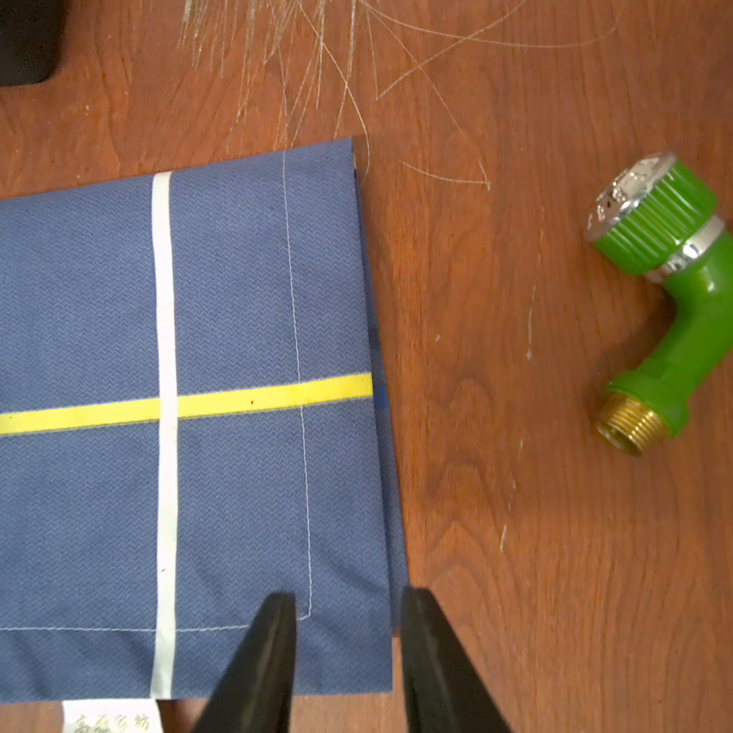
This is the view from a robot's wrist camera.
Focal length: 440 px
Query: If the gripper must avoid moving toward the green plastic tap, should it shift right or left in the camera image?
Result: left
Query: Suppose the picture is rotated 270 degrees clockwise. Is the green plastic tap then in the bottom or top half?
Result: top
